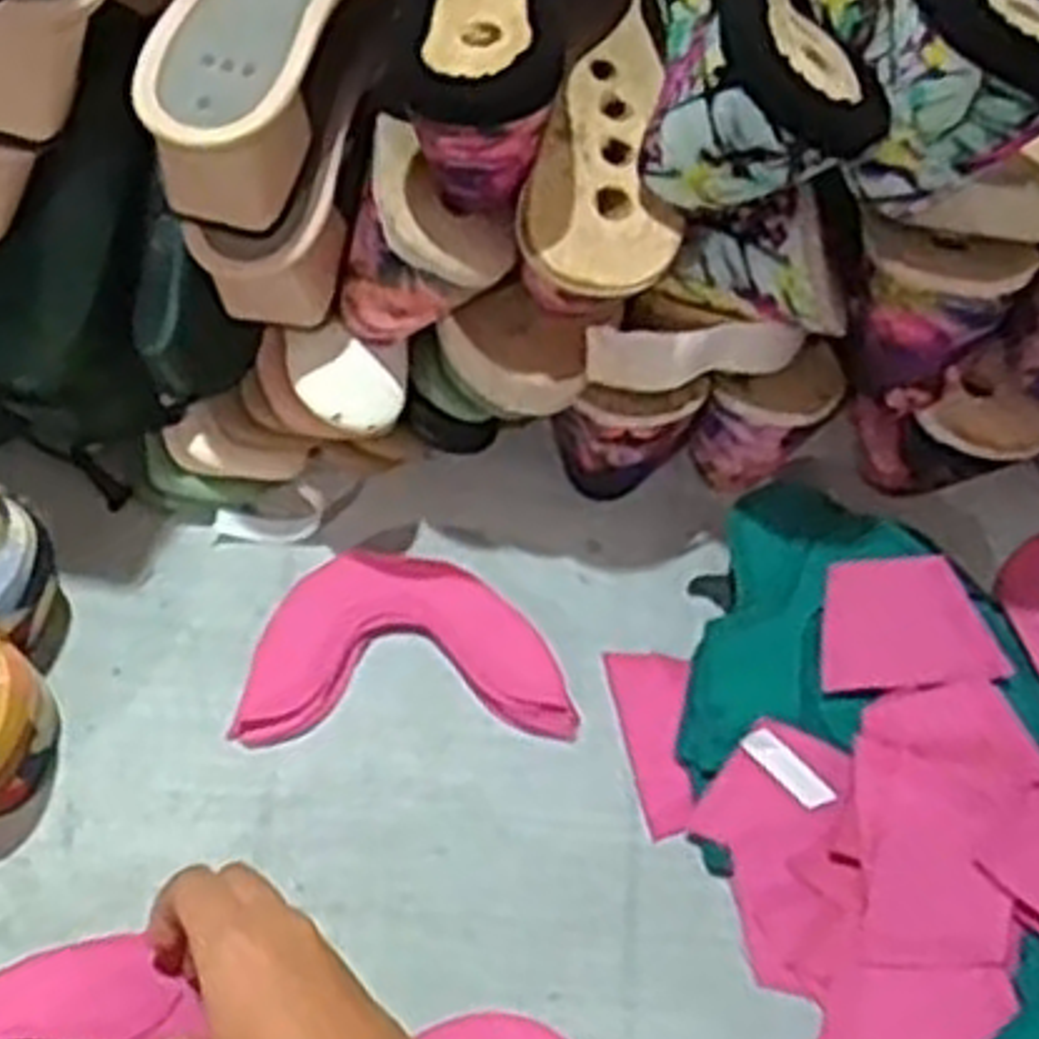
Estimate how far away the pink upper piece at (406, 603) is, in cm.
65.9
